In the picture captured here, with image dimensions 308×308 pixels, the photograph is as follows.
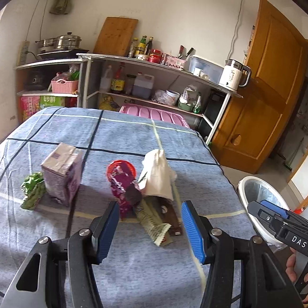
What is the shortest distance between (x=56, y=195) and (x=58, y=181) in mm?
31

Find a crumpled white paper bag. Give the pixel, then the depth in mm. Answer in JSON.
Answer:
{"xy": [158, 178], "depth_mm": 205}

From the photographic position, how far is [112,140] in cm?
33.5

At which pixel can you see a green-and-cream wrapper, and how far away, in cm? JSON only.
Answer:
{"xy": [153, 225], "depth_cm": 17.2}

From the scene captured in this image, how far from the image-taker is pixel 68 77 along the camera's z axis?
2.622ft

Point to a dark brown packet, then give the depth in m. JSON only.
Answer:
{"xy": [170, 218], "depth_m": 0.198}

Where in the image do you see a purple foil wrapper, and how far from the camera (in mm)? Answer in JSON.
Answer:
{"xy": [122, 187], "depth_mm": 166}

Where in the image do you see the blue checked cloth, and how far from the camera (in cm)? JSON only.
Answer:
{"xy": [129, 272], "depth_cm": 12.4}

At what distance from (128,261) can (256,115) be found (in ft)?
4.807

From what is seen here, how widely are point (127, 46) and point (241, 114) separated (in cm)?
116.1

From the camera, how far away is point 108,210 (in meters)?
0.094

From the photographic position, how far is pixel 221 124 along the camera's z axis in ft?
3.887

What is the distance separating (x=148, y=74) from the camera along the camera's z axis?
46.61 inches

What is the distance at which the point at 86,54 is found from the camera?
714mm

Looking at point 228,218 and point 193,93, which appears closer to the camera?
point 228,218

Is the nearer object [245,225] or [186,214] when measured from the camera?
[186,214]

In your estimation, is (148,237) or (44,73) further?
(44,73)

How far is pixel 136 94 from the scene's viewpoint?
1.187m

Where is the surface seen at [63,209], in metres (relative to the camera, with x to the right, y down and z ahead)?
(-0.128, 0.076, 0.165)

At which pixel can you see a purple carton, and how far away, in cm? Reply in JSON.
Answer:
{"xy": [63, 175], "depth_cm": 13.7}

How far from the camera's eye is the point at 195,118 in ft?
4.620

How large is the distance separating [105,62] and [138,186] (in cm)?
130.0

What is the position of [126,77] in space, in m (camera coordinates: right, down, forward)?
(-0.231, -0.667, 1.122)
